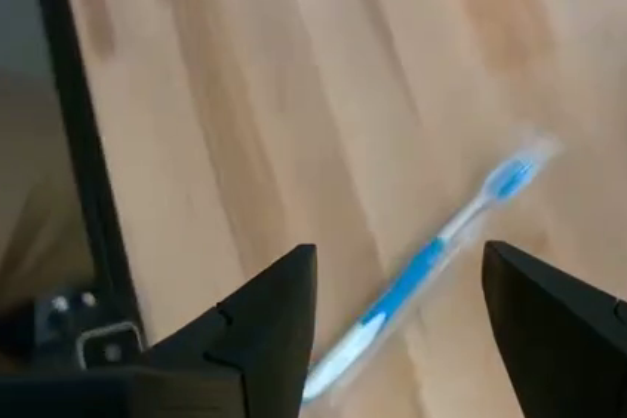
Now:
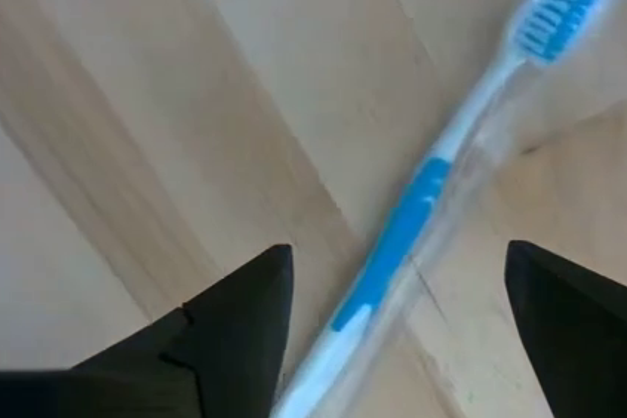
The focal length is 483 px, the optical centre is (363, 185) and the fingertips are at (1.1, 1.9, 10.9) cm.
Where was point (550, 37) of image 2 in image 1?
[501, 189]
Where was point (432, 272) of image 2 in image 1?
[424, 306]
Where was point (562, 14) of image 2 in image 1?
[509, 177]
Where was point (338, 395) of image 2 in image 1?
[348, 376]
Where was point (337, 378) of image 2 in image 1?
[353, 361]
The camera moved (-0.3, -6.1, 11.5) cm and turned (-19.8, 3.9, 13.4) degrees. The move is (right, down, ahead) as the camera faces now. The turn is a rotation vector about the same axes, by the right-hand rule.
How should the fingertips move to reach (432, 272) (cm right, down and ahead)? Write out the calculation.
Same point in image 1: (424, 306)
Lens distortion: small
Corrected for the turn = (424, 306) rotated by (19.8, -3.9, -13.4) degrees = (396, 125)
Shift in y = 125 - 272 = -147 px
Pixels from centre = 125 - 185 = -60 px
Depth = (focal length * move down - pixels from centre * move ahead) / shift = (483 * (-6.1) - (-60) * 11.5) / (-147) = (-2946.3 - (-690)) / (-147) = -2256.3 / (-147) = 15.3 cm
Right of the camera = (x - centre x) * depth / focal length = (432 - 363) * 15.3 / 483 = 2.2 cm
Down from the camera = (y - centre y) * depth / focal length = (272 - 185) * 15.3 / 483 = 2.8 cm
From the fingertips = (right, down, depth) - fingertips = (2.2, 2.8, 15.3) - (1.1, 1.9, 10.9) = (1.1, 0.9, 4.4) cm
Would the fingertips close on that exact spot? no
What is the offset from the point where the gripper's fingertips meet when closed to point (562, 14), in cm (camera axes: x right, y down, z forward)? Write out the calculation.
Same point in image 1: (509, 177)
Lens distortion: small
Corrected for the turn = (509, 177) rotated by (19.8, -3.9, -13.4) degrees = (457, -28)
Shift in x = 457 - 562 = -105 px
Pixels from centre = 457 - 363 = 94 px
Depth = (focal length * move right - pixels from centre * move ahead) / shift = (483 * (-0.3) - 94 * 11.5) / (-105) = (-144.9 - 1081) / (-105) = -1225.9 / (-105) = 11.7 cm
Right of the camera = (x - centre x) * depth / focal length = (562 - 363) * 11.7 / 483 = 4.8 cm
Down from the camera = (y - centre y) * depth / focal length = (14 - 185) * 11.7 / 483 = -4.1 cm
From the fingertips = (right, down, depth) - fingertips = (4.8, -4.1, 11.7) - (1.1, 1.9, 10.9) = (3.7, -6.0, 0.8) cm
Would the fingertips close on that exact spot? no
